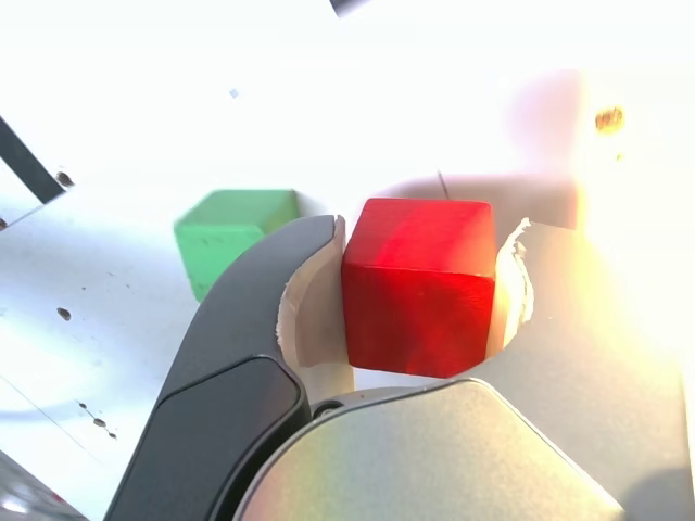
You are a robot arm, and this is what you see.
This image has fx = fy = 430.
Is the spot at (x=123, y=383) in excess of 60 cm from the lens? No.
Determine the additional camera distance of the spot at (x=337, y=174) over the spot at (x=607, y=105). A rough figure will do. 4 cm.
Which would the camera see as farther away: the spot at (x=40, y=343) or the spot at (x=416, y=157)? The spot at (x=40, y=343).
